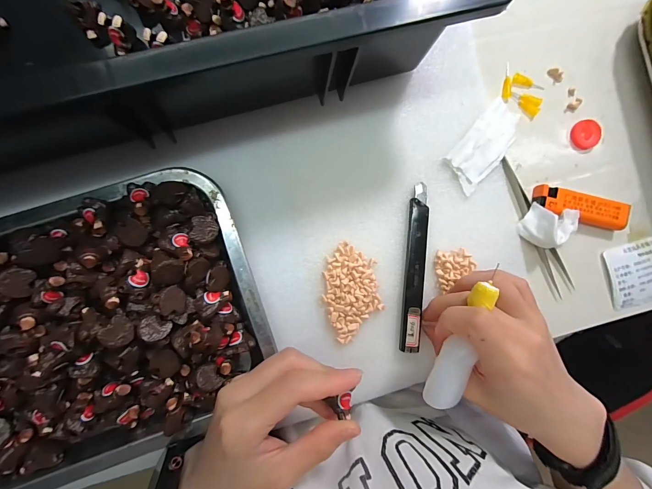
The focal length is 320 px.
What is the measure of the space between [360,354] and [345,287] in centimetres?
5.7

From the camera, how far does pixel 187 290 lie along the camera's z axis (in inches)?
8.77

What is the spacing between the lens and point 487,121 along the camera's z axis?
26.5 centimetres

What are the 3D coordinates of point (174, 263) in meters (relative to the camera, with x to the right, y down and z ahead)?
(-0.099, 0.013, 0.206)

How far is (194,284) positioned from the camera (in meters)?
0.222

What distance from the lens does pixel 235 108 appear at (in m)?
0.243

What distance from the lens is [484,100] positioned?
0.876ft

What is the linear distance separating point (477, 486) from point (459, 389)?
53 millimetres

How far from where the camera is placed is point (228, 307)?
23.4cm

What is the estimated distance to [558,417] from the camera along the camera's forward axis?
210 mm

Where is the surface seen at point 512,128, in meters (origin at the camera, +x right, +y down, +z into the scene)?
(0.161, -0.100, 0.273)

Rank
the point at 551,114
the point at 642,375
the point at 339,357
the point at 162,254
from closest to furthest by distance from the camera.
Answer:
the point at 162,254 → the point at 339,357 → the point at 551,114 → the point at 642,375

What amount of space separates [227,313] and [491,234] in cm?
22.4

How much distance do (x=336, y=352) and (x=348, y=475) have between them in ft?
0.263

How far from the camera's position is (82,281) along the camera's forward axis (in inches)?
8.01

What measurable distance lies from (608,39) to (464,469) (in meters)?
0.377

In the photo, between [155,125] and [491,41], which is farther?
[491,41]

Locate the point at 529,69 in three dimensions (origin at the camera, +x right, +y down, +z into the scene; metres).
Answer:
(0.179, -0.154, 0.278)

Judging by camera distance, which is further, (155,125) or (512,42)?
(512,42)

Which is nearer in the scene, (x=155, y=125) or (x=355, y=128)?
(x=155, y=125)

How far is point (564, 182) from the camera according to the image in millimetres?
282

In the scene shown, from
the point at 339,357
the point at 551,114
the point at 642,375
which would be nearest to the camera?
the point at 339,357

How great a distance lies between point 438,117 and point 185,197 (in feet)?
0.688
